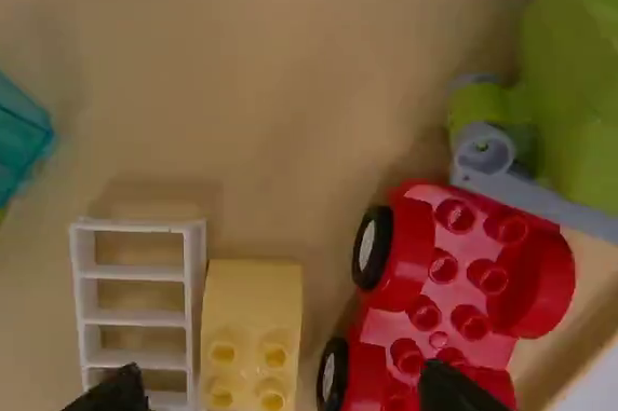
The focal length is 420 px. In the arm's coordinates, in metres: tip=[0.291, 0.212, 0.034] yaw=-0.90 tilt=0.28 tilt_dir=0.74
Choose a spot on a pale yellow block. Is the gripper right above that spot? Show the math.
Pale yellow block: pixel (252, 334)
Spot straight below the gripper: (285, 317)
Error right in the picture ≈ -0.011 m
Error up in the picture ≈ -0.006 m
Picture right, in the arm's axes = (cos(yaw), sin(yaw)) = (cos(-0.90), sin(-0.90)) = (0.622, -0.783)
Picture up, in the arm's axes = (-sin(yaw), cos(yaw)) = (0.783, 0.622)
Move = error right * picture right + error up * picture up = -0.011 * (0.622, -0.783) + (-0.006) * (0.783, 0.622) = (-0.012, 0.005) m
Target = tip + move = (0.291, 0.212) + (-0.012, 0.005) = (0.279, 0.217) m
Length of the move = sqrt((-0.012)^2 + 0.005^2) = 0.013 m
Lined up (within 0.02 m)? 0.013 < 0.02, so yes
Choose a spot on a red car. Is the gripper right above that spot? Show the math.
Red car: pixel (429, 314)
Spot straight below the gripper: (285, 317)
Error right in the picture ≈ 0.045 m
Error up in the picture ≈ 0.002 m
Picture right, in the arm's axes = (cos(yaw), sin(yaw)) = (cos(-0.90), sin(-0.90)) = (0.622, -0.783)
Picture up, in the arm's axes = (-sin(yaw), cos(yaw)) = (0.783, 0.622)
Move = error right * picture right + error up * picture up = 0.045 * (0.622, -0.783) + 0.002 * (0.783, 0.622) = (0.030, -0.034) m
Target = tip + move = (0.291, 0.212) + (0.030, -0.034) = (0.321, 0.178) m
Length of the move = sqrt(0.030^2 + (-0.034)^2) = 0.045 m
Lined up (within 0.02 m)? 0.045 >= 0.02, so no
